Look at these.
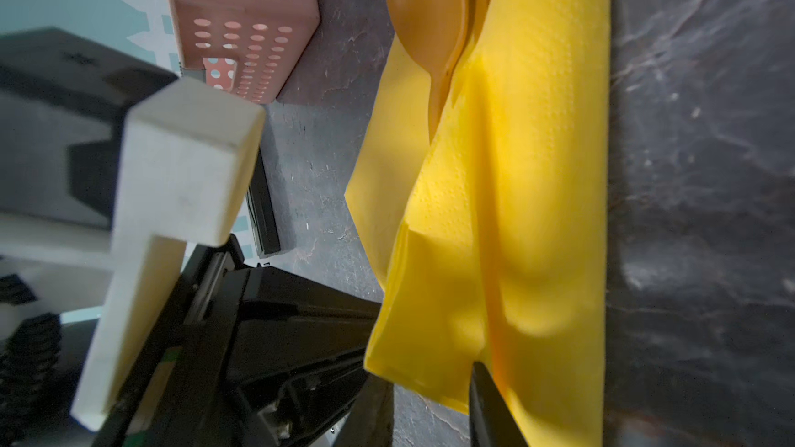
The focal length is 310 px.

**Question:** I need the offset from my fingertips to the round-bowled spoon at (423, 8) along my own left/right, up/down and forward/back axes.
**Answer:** Left 0.1 cm, up 9.9 cm, forward 6.7 cm

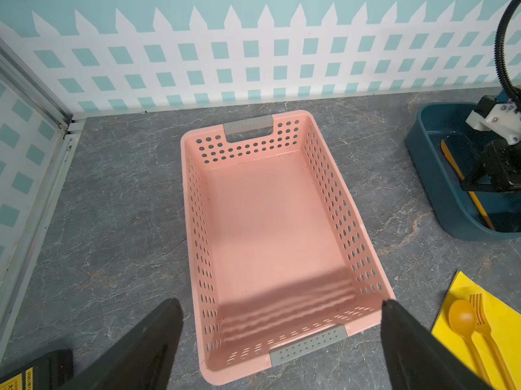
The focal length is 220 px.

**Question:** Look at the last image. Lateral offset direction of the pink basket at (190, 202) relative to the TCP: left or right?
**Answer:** Left

